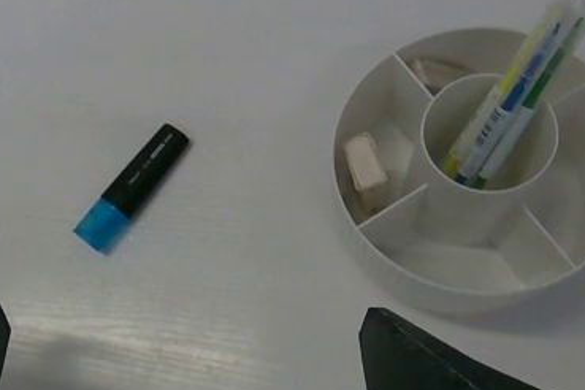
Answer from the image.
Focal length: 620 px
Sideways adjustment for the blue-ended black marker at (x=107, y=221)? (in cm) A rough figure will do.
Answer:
6 centimetres to the left
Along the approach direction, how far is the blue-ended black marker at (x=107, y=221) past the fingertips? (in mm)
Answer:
Approximately 211 millimetres
